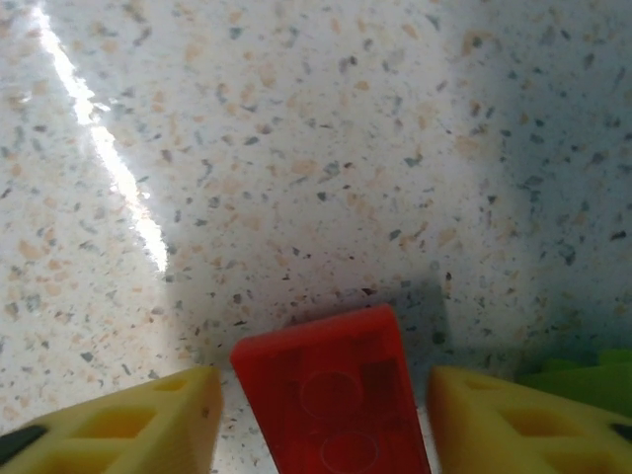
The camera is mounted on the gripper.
1. Q: distance between the point at [38, 189] and the red brick near [336, 405]? Use mm.
about 80 mm
2. Does the red brick near [336, 405] sit beyond the 40 mm mark from the camera? Write 1 for yes and 0 for no.
1
3. Does the gap between the lens and the point at [525, 111] exceed 50 mm? Write 1 for yes and 0 for no.
1
